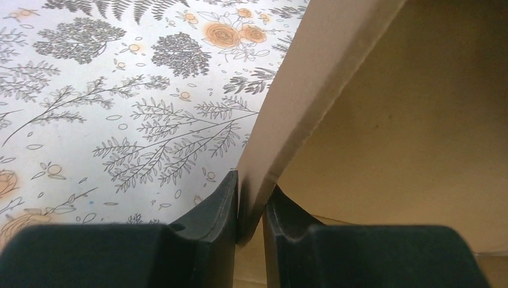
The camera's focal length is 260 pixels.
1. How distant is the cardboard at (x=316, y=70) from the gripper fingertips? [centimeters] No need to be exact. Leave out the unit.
9
